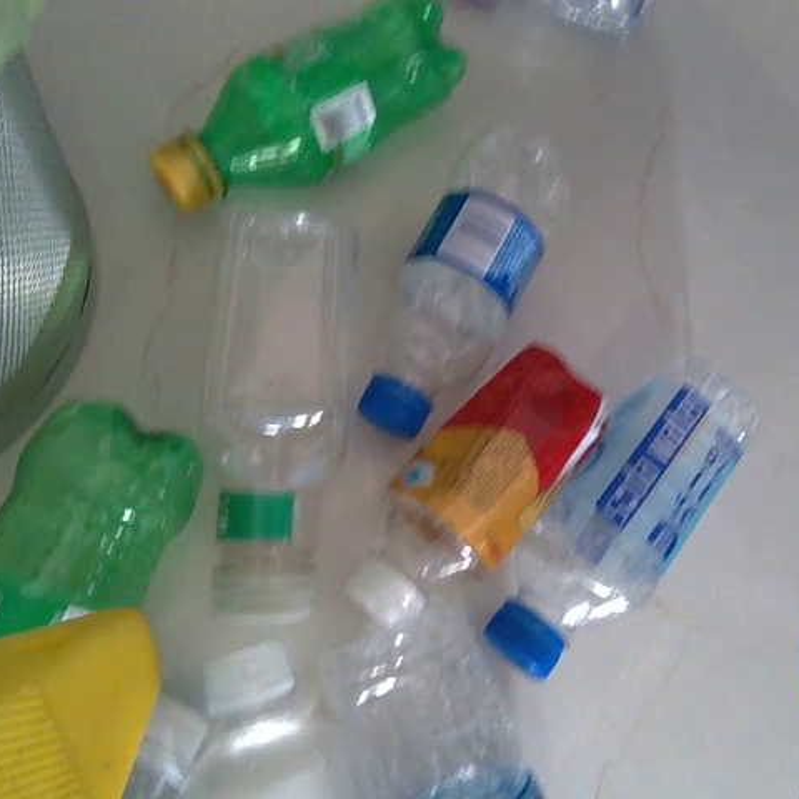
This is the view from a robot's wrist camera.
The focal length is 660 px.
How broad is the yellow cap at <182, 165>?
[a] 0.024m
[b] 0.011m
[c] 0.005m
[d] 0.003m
a

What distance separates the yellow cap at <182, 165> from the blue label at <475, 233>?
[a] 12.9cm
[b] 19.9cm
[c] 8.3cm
a

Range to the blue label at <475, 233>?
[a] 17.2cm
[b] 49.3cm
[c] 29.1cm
c

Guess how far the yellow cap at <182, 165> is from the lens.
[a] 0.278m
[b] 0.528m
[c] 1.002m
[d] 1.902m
a

